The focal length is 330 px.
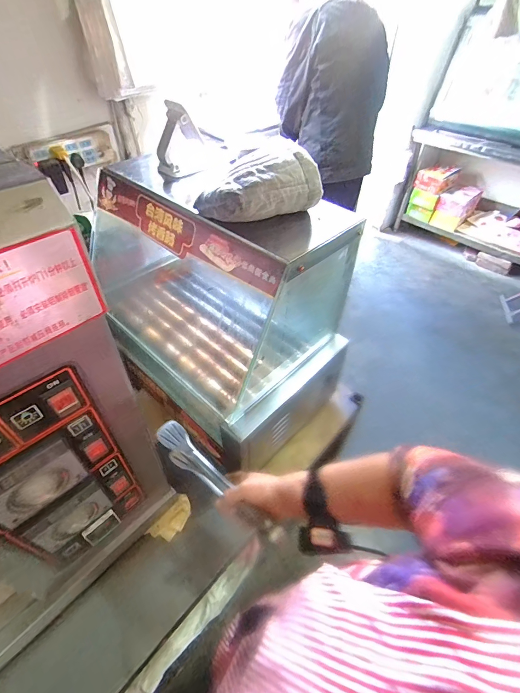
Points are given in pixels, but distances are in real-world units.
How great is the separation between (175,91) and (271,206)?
5.553 feet

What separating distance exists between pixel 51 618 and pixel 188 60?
2.13 meters

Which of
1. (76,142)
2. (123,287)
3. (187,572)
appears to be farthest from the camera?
(76,142)

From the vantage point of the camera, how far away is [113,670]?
1.781 feet

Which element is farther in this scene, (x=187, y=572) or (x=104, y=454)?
(x=187, y=572)

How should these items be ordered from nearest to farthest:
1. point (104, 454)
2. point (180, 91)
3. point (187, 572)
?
point (104, 454) < point (187, 572) < point (180, 91)

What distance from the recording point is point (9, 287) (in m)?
0.24

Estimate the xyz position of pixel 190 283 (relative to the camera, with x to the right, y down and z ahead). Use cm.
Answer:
(-18.4, -16.8, 89.1)

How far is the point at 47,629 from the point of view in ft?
1.85

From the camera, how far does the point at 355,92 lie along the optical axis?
1299 mm

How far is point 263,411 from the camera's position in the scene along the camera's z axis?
24.53 inches

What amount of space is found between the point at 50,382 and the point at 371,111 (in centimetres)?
160.2

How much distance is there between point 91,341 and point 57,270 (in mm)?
92

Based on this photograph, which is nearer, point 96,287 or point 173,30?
point 96,287

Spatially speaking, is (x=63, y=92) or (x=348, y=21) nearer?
(x=63, y=92)

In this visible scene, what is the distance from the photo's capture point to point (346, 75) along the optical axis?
49.22 inches

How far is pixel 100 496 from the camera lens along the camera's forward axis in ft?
1.54

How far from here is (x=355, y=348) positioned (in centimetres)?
201.2

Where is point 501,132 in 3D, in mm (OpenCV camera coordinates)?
(1529, -1359, 2122)

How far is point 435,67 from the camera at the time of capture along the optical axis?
2.05 metres

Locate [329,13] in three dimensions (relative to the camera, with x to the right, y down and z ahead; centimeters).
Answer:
(24.3, -116.7, 117.5)

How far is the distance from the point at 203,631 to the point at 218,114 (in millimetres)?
2130

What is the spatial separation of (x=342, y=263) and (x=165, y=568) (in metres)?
0.64
